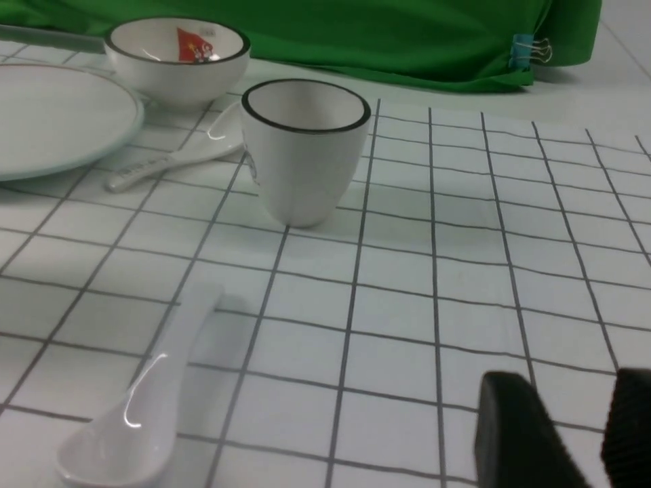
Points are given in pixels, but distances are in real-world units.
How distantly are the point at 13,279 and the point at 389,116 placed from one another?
34.8 centimetres

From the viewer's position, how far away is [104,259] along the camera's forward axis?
0.363m

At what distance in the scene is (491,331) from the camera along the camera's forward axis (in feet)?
1.119

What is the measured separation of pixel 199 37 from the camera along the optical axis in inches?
21.83

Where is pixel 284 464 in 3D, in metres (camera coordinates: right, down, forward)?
(-0.017, 0.095, 0.263)

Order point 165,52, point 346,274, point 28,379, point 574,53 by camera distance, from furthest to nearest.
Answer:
1. point 574,53
2. point 165,52
3. point 346,274
4. point 28,379

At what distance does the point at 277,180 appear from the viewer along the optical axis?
0.374 m

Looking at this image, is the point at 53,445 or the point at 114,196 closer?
the point at 53,445

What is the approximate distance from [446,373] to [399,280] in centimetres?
7.5

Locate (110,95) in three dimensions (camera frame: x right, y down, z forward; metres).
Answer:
(-0.168, -0.117, 0.494)

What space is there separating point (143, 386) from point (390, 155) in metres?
0.290

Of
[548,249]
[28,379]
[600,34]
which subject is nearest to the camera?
[28,379]

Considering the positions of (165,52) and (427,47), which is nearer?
(165,52)

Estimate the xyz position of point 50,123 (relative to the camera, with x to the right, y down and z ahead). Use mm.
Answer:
(-207, -91, 476)

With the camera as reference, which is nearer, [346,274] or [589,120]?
[346,274]

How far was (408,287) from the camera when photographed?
0.368 m

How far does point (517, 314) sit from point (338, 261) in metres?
0.112

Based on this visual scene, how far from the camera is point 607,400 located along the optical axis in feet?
1.004

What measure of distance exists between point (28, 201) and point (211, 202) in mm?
114

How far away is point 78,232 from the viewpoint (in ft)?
1.252

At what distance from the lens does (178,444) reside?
0.267m

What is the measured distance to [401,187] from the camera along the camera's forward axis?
46.2cm

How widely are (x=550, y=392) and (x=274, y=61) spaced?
0.461 metres
